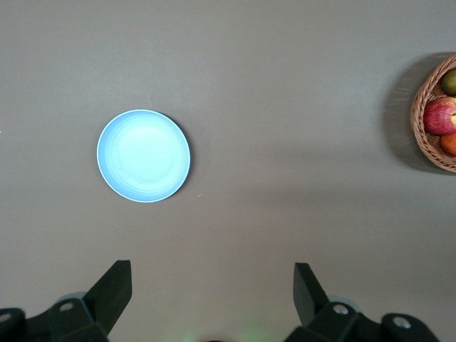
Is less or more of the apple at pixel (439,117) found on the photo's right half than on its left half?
more
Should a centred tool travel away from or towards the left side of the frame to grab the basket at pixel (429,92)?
away from
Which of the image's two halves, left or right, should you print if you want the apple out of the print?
left
